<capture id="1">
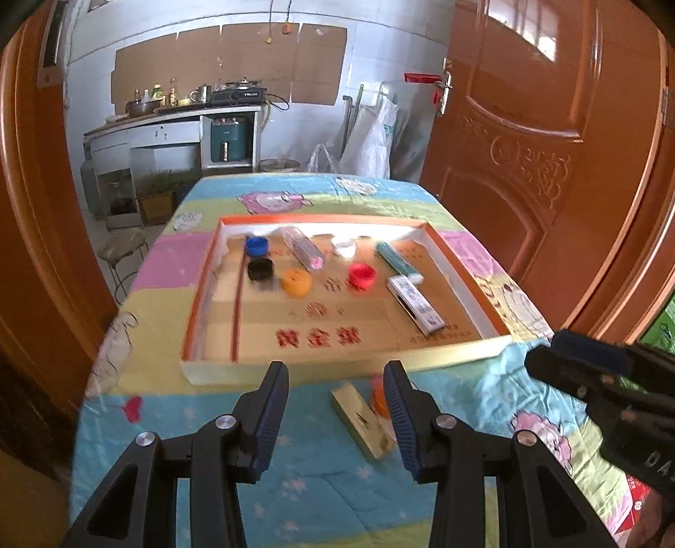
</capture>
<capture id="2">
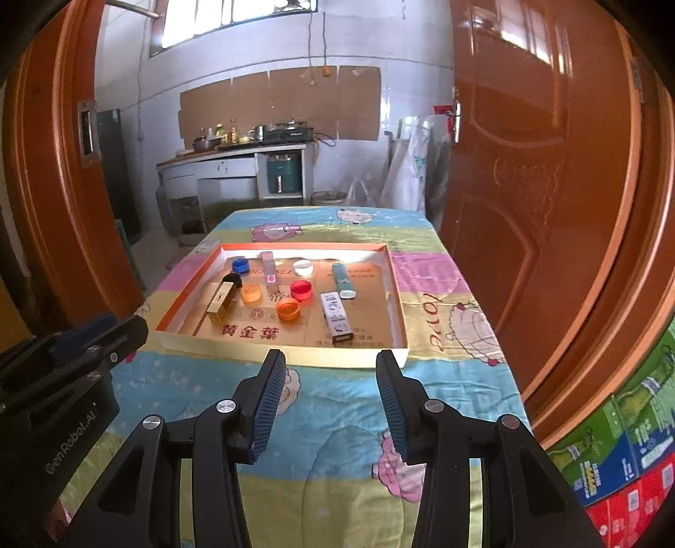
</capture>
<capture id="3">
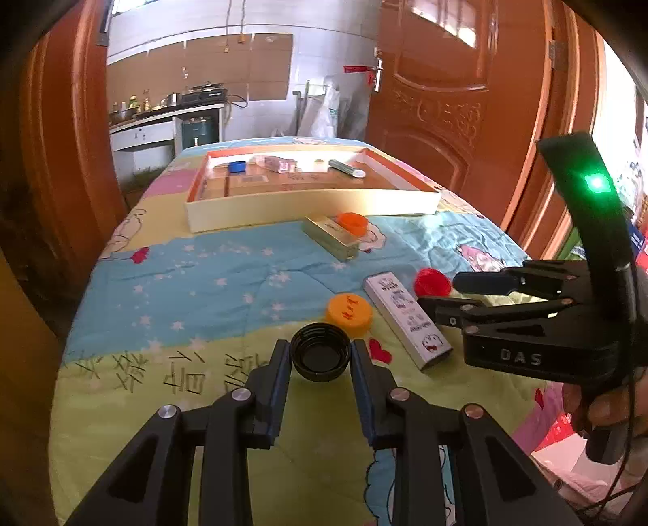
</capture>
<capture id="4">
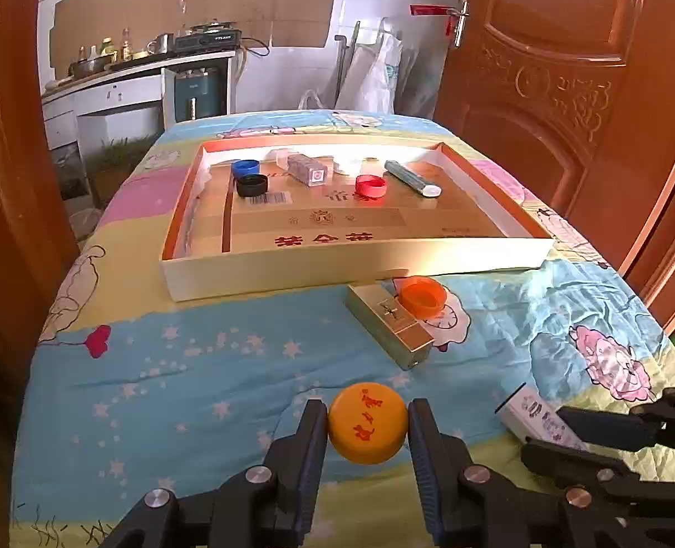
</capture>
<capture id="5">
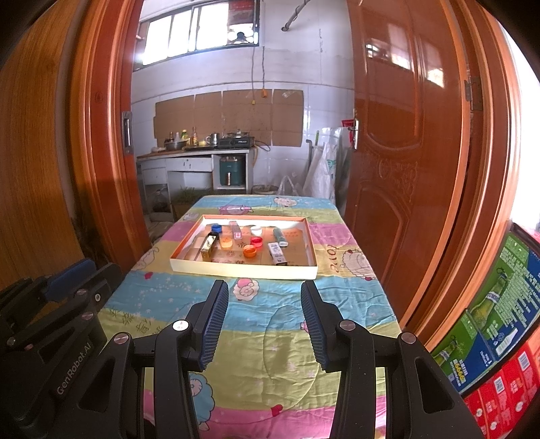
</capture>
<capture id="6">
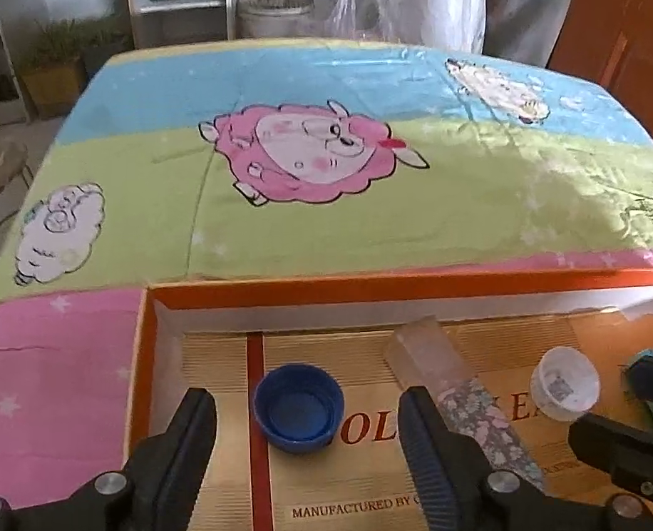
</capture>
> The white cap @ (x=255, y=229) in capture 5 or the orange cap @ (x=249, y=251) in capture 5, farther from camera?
the white cap
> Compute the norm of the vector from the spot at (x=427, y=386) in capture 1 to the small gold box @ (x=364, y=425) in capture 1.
about 7.5 cm
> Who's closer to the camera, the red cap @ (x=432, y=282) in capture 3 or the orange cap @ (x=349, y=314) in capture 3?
the orange cap
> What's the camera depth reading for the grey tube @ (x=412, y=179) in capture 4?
about 34.4 cm
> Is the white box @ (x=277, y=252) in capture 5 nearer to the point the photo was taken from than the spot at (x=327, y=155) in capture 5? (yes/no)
yes
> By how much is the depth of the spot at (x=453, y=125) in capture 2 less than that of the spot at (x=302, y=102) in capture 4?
45.0 cm
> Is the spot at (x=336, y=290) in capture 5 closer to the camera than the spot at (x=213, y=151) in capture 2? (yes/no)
yes
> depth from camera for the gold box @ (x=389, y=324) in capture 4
about 18.3 cm
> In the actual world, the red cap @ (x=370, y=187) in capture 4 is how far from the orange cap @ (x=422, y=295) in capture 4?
about 13.7 cm
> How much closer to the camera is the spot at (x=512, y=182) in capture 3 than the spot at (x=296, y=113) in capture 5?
153.1 cm
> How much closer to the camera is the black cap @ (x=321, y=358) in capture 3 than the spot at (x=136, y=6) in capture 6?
104.1 cm
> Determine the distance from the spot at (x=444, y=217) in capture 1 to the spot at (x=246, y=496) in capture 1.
about 55.1 cm
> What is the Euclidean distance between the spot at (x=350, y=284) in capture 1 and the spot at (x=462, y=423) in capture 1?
about 23.7 cm
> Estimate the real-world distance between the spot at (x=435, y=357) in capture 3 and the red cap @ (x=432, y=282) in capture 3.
about 7.0 cm
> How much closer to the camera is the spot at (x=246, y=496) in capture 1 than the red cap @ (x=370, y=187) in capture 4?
17.8 cm
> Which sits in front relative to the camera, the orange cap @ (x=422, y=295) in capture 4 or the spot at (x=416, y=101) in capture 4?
the orange cap @ (x=422, y=295) in capture 4
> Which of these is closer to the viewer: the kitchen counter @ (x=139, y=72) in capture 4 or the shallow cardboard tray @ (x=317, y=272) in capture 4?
the shallow cardboard tray
